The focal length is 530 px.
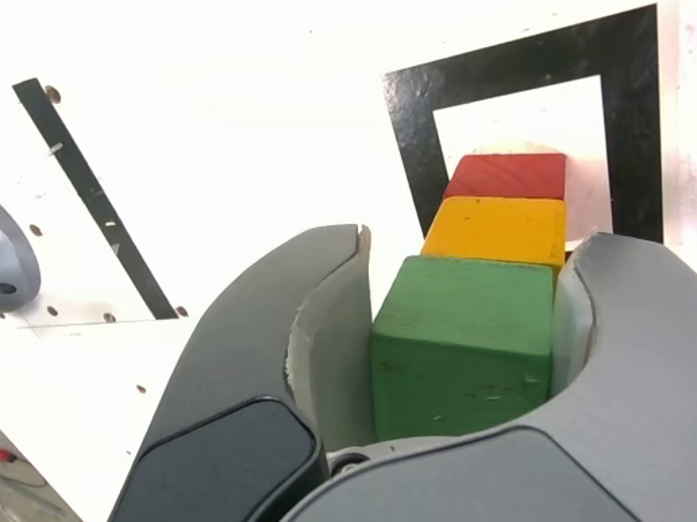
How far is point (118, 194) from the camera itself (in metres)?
0.294

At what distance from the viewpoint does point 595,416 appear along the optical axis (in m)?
0.061

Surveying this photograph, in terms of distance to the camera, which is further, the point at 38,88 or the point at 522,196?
the point at 38,88

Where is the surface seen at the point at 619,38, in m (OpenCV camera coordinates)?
(0.091, -0.075, 0.175)

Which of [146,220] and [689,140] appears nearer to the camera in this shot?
[689,140]

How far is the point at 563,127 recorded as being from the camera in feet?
0.643

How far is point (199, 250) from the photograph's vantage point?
0.970 ft

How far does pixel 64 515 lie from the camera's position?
8.507 feet

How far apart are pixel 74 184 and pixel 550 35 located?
25.5 cm

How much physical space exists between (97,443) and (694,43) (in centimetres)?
50.3

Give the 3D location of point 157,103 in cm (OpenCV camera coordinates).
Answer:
(-8.9, -7.4, 25.3)

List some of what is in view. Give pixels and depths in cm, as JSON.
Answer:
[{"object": "tabletop", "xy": [254, 118], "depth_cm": 23.9}]

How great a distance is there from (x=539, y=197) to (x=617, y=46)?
0.195ft

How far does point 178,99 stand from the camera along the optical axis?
0.813 feet

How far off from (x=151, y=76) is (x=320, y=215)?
99 millimetres

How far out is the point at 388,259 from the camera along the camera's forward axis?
255 millimetres

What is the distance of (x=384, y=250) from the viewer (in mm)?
253

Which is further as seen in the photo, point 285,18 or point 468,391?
point 285,18
